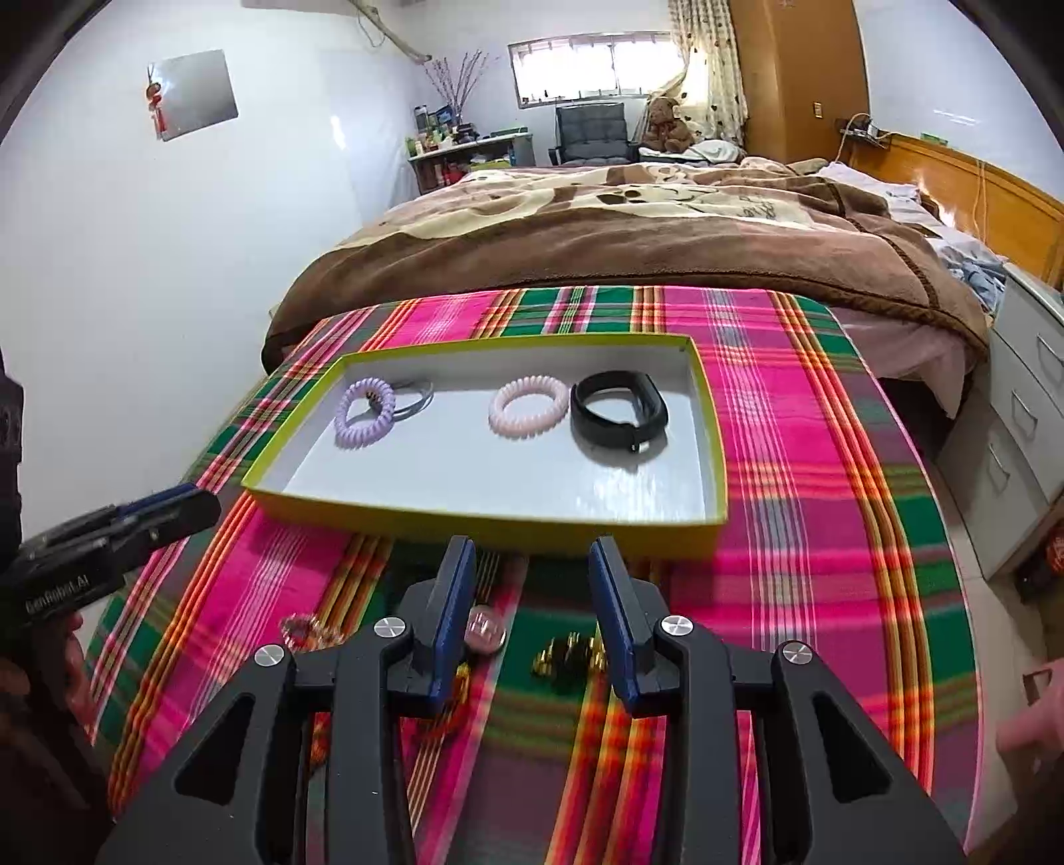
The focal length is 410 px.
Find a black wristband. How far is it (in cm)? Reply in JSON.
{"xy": [622, 436], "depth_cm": 22.3}
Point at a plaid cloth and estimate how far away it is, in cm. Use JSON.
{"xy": [832, 553], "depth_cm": 15.8}
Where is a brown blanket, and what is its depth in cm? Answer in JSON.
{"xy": [751, 226], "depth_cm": 69.4}
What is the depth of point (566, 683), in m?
0.147
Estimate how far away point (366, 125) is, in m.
1.683
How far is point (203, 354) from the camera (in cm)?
110.8
